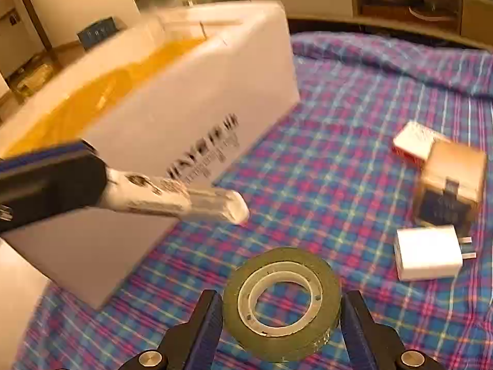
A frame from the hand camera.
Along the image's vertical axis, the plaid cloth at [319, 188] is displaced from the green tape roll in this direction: up.
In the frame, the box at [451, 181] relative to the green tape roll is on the right.
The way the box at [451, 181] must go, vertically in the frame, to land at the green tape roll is down.
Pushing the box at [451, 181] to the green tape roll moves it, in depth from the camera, closer
